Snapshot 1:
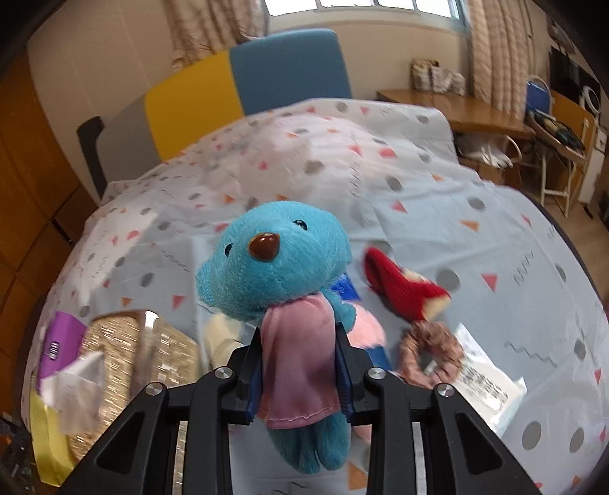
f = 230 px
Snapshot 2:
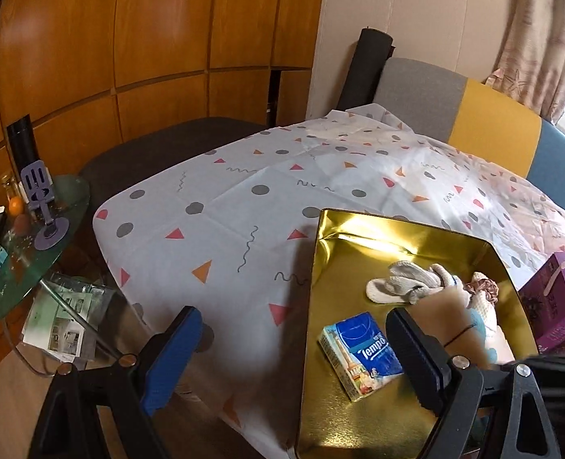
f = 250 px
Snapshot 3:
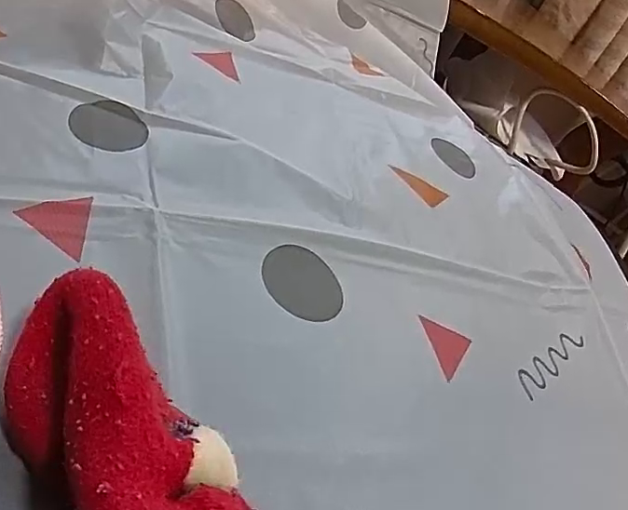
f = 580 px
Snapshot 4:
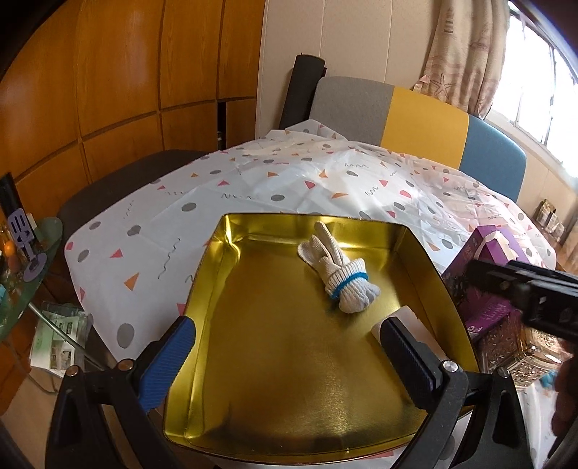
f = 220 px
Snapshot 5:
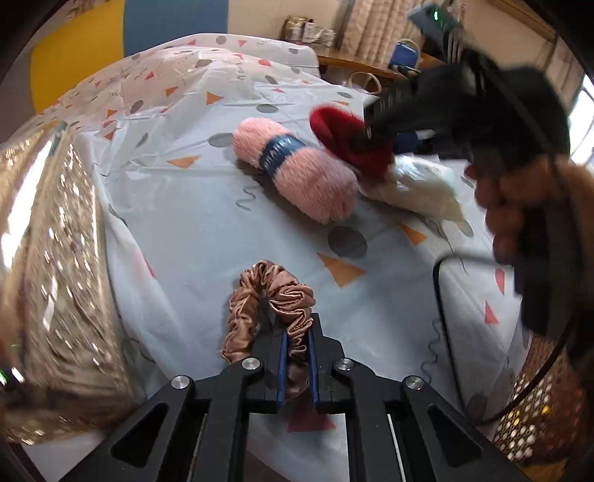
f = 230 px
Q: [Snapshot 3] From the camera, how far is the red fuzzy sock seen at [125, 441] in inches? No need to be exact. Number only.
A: 4
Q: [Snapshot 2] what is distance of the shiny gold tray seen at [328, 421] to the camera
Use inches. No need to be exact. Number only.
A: 6
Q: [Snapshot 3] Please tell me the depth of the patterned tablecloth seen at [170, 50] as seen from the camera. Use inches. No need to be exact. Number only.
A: 10
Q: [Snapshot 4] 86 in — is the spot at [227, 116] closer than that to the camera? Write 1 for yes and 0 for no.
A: 1
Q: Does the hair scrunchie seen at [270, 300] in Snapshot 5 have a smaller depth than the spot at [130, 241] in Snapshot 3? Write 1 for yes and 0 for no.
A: 1
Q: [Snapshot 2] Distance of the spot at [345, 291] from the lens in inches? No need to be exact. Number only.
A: 11
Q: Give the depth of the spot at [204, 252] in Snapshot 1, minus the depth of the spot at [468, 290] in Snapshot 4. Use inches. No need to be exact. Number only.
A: 6
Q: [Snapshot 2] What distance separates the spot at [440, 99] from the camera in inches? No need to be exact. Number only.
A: 31
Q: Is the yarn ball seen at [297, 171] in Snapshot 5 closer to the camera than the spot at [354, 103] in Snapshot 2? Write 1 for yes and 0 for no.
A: 1
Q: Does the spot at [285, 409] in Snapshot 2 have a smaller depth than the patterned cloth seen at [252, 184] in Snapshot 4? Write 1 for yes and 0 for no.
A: 1
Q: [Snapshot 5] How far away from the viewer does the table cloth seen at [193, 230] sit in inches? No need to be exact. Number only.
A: 6
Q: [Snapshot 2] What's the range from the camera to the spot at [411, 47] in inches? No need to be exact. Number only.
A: 35
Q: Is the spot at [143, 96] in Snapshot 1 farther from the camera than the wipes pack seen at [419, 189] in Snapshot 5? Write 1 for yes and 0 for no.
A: 1
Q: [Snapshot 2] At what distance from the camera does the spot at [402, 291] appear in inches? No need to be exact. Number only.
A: 10
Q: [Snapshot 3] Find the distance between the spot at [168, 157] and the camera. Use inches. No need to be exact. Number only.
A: 8
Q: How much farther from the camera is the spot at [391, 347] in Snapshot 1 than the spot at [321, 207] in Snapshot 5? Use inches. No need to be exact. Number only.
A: 2
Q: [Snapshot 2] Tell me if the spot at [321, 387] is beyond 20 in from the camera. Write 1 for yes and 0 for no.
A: 0
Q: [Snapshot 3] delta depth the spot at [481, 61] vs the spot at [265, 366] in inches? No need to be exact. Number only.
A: 26
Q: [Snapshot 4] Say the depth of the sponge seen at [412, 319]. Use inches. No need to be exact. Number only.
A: 8
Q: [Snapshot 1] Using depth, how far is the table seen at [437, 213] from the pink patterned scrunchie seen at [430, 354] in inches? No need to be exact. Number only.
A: 8
